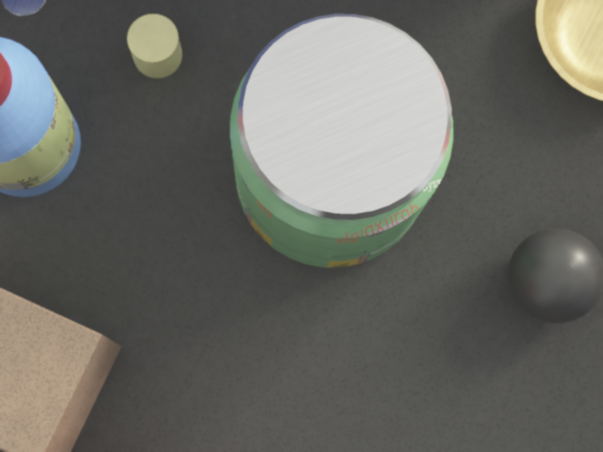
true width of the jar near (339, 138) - 8.7 cm
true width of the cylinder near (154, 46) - 2.3 cm
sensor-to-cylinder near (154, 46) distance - 49.5 cm
